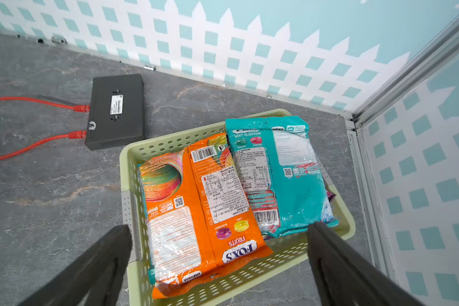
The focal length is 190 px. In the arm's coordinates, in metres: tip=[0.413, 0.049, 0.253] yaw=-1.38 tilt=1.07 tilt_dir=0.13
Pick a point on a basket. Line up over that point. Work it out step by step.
Basket: at (225, 290)
Going straight down, the gripper lands at: (203, 257)
Gap right in the image ≈ 0.027 m
Gap up in the image ≈ -0.029 m
Image right, in the arm's axes = (cos(yaw), sin(yaw)) = (cos(-1.38), sin(-1.38)) = (0.190, -0.982)
Image up, in the arm's axes = (-sin(yaw), cos(yaw)) = (0.982, 0.190)
Move = gap right × image right + gap up × image up = 0.027 × (0.190, -0.982) + (-0.029) × (0.982, 0.190) = (-0.023, -0.032) m
Target = tip + move = (0.413, 0.049) + (-0.023, -0.032) = (0.390, 0.017) m
Distance to move = √((-0.023)² + (-0.032)²) = 0.039 m
Lined up already (within 0.02 m)? 0.039 ≥ 0.02, so no
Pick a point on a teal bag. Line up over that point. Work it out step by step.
Teal bag: at (274, 156)
Going straight down, the gripper lands at: (203, 257)
Gap right in the image ≈ 0.099 m
Gap up in the image ≈ 0.122 m
Image right, in the arm's axes = (cos(yaw), sin(yaw)) = (cos(-1.38), sin(-1.38)) = (0.190, -0.982)
Image up, in the arm's axes = (-sin(yaw), cos(yaw)) = (0.982, 0.190)
Move = gap right × image right + gap up × image up = 0.099 × (0.190, -0.982) + 0.122 × (0.982, 0.190) = (0.139, -0.074) m
Target = tip + move = (0.413, 0.049) + (0.139, -0.074) = (0.552, -0.025) m
Distance to move = √(0.139² + (-0.074)²) = 0.157 m
Lined up already (within 0.02 m)? 0.157 ≥ 0.02, so no
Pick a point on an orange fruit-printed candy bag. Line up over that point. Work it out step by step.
Orange fruit-printed candy bag: at (238, 244)
Going straight down, the gripper lands at: (203, 257)
Gap right in the image ≈ 0.040 m
Gap up in the image ≈ 0.013 m
Image right, in the arm's axes = (cos(yaw), sin(yaw)) = (cos(-1.38), sin(-1.38)) = (0.190, -0.982)
Image up, in the arm's axes = (-sin(yaw), cos(yaw)) = (0.982, 0.190)
Move = gap right × image right + gap up × image up = 0.040 × (0.190, -0.982) + 0.013 × (0.982, 0.190) = (0.020, -0.037) m
Target = tip + move = (0.413, 0.049) + (0.020, -0.037) = (0.433, 0.012) m
Distance to move = √(0.020² + (-0.037)²) = 0.042 m
Lined up already (within 0.02 m)? 0.042 ≥ 0.02, so no
